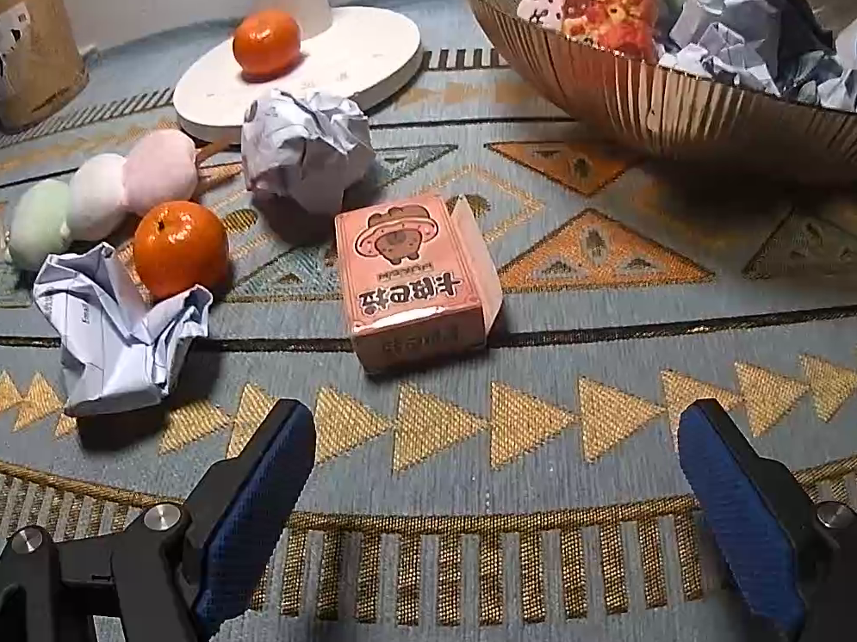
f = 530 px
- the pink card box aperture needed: 4.8 cm
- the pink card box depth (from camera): 16.1 cm
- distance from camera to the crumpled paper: 15.2 cm
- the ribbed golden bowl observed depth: 15.5 cm
